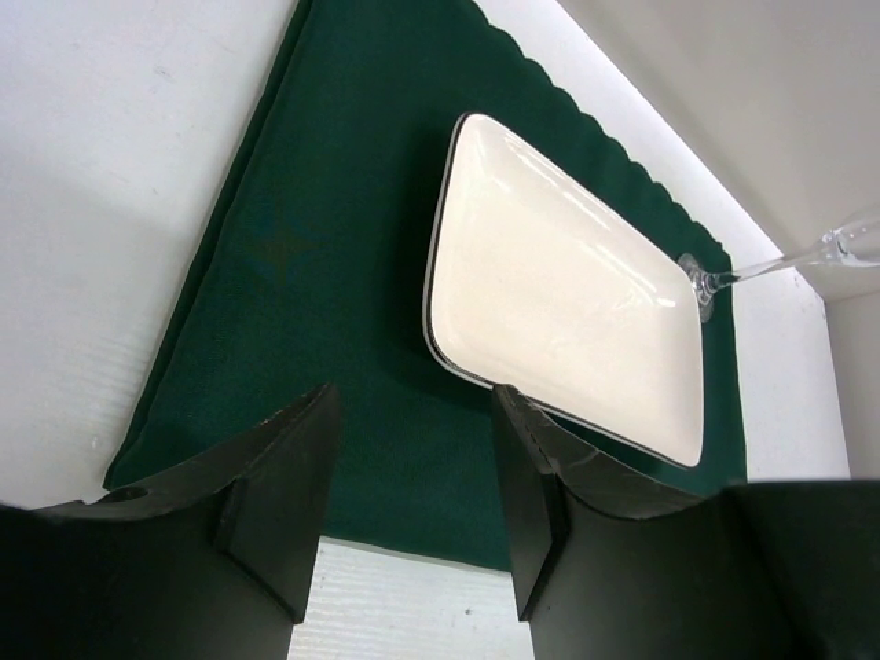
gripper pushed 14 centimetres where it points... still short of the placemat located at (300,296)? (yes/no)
no
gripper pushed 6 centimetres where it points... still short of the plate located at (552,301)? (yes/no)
yes
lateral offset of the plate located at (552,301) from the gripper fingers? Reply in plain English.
For the fingers to line up with the plate located at (552,301), the hand should shift 7.3 centimetres right.
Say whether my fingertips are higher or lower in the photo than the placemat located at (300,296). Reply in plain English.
In the photo, the fingertips appear lower than the placemat located at (300,296).
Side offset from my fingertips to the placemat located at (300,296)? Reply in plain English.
Seen from the wrist camera, the placemat located at (300,296) is offset from the fingertips by 5.5 centimetres left.
